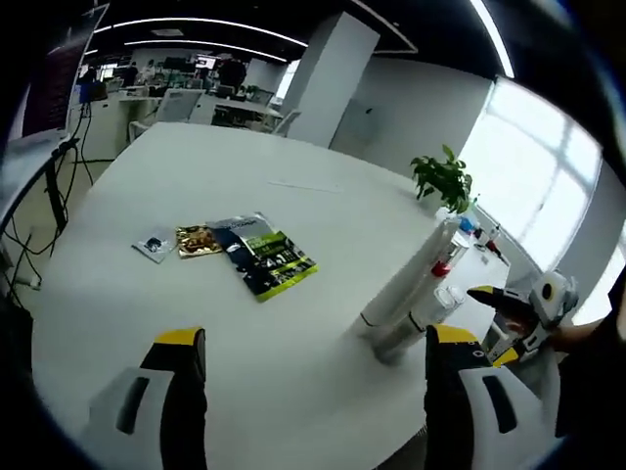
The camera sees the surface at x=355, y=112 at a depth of 10.7 feet.
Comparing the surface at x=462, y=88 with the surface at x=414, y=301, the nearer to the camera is the surface at x=414, y=301.
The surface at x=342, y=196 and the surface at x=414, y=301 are 1.5 feet apart.
